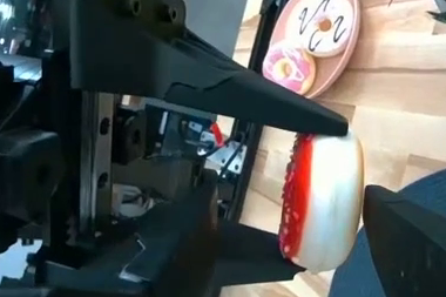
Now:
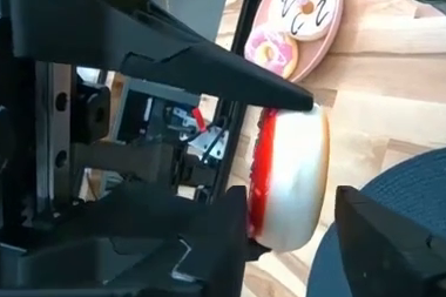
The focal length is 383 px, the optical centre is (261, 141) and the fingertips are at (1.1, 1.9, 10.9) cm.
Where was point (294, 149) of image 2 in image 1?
[331, 174]
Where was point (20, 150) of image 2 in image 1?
[68, 173]
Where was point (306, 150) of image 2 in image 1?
[342, 175]
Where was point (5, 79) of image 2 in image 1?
[56, 106]
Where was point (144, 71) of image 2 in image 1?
[188, 99]
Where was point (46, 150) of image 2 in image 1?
[89, 173]
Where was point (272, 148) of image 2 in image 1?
[310, 172]
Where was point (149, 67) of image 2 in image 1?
[192, 96]
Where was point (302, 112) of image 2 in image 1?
[337, 137]
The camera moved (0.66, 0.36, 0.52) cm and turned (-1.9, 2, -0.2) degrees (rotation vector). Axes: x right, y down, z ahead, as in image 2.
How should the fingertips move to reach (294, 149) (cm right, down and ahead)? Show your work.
Same point in image 1: (331, 174)
Lens distortion: small
Without the rotation = (331, 174) rotated by (1.9, -2, 0.2) degrees = (317, 161)
Shift in x = 317 − 294 = 23 px
Pixels from centre = 317 − 261 = 56 px
Depth = (focal length × move right − pixels from centre × move ahead) / shift = (383 × 0.66 − 56 × 0.52) / 23 = (252.78 − 29.12) / 23 = 223.66 / 23 = 9.7 cm
Right of the camera = (x − centre x) × depth / focal length = (294 − 261) × 9.7 / 383 = 0.8 cm
Down from the camera = (y − centre y) × depth / focal length = (149 − 141) × 9.7 / 383 = 0.2 cm
From the fingertips = (right, down, depth) − fingertips = (0.8, 0.2, 9.7) − (1.1, 1.9, 10.9) = (-0.3, -1.7, -1.2) cm
Between the fingers? no
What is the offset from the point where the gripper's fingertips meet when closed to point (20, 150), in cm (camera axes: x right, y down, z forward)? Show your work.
Same point in image 1: (68, 173)
Lens distortion: small
Without the rotation = (68, 173) rotated by (1.9, -2, 0.2) degrees = (51, 160)
Shift in x = 51 − 20 = 31 px
Pixels from centre = 51 − 261 = -210 px
Depth = (focal length × move right − pixels from centre × move ahead) / shift = (383 × 0.66 − (-210) × 0.52) / 31 = (252.78 − (-109.2)) / 31 = 361.98 / 31 = 11.7 cm
Right of the camera = (x − centre x) × depth / focal length = (20 − 261) × 11.7 / 383 = -7.4 cm
Down from the camera = (y − centre y) × depth / focal length = (150 − 141) × 11.7 / 383 = 0.3 cm
From the fingertips = (right, down, depth) − fingertips = (-7.4, 0.3, 11.7) − (1.1, 1.9, 10.9) = (-8.5, -1.6, 0.8) cm
Between the fingers? no
